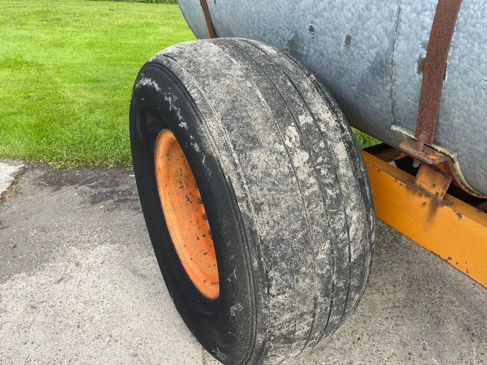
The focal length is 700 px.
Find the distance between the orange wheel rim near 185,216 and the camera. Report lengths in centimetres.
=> Roughly 171.4 centimetres
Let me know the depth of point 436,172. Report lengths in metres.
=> Roughly 1.240 metres
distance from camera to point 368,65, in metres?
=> Roughly 1.232 metres
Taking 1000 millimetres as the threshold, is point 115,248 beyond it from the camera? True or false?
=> True
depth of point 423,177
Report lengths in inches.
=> Roughly 49.8 inches
